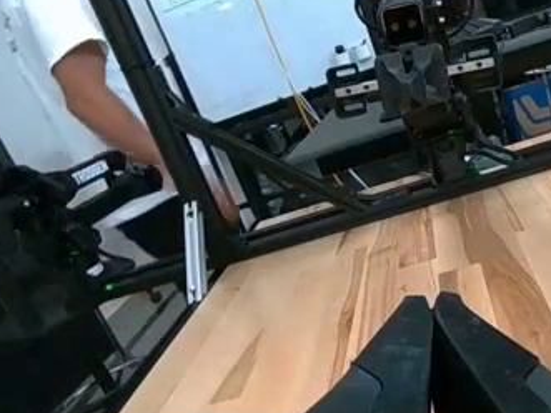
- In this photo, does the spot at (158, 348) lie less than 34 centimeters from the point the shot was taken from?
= Nope.
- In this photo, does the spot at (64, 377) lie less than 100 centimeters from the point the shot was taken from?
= Nope.
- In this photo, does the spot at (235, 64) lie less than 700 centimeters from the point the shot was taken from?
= Yep.
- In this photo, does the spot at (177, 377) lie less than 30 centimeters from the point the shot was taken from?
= Nope.
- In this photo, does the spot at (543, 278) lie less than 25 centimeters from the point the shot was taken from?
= Nope.
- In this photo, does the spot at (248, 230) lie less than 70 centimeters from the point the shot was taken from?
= Nope.
